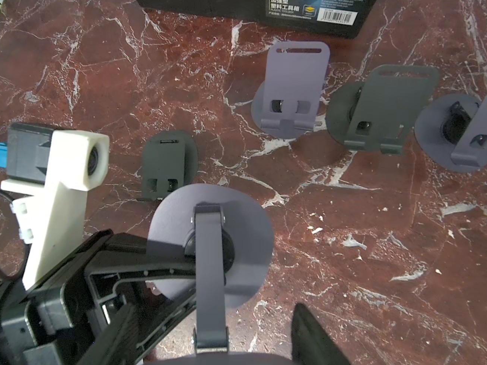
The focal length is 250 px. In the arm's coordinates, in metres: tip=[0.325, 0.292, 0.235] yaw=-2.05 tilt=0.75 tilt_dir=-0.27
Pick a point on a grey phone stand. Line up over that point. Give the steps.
Grey phone stand: pixel (372, 110)
Going straight down, the gripper lands at: (247, 269)
Error right in the image ≈ 0.133 m
Error up in the image ≈ 0.150 m
Image right, in the arm's axes = (cos(yaw), sin(yaw)) = (cos(-2.05), sin(-2.05)) = (-0.461, -0.887)
Image up, in the arm's axes = (-sin(yaw), cos(yaw)) = (0.887, -0.461)
Move = error right × image right + error up × image up = 0.133 × (-0.461, -0.887) + 0.150 × (0.887, -0.461) = (0.072, -0.187) m
New position = tip + move = (0.325, 0.292) + (0.072, -0.187) = (0.397, 0.105) m
Length of the move = √(0.072² + (-0.187)²) = 0.200 m
Lined up before the move (within 0.02 m)? 0.200 ≥ 0.02, so no
